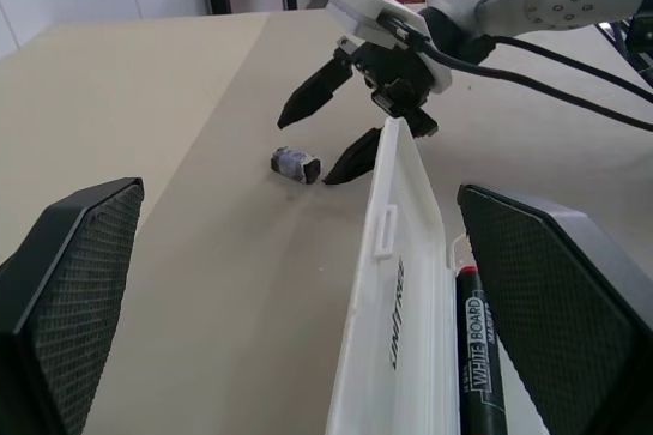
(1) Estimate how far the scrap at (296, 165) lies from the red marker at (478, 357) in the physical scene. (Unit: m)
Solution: Around 0.184m, point to point.
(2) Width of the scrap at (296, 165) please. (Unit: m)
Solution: Just about 0.023m.
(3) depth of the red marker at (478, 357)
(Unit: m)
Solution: Maybe 0.210m.
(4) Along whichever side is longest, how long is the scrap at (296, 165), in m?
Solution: Around 0.040m long.
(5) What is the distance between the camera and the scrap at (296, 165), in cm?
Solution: Roughly 35.4cm from the viewpoint.
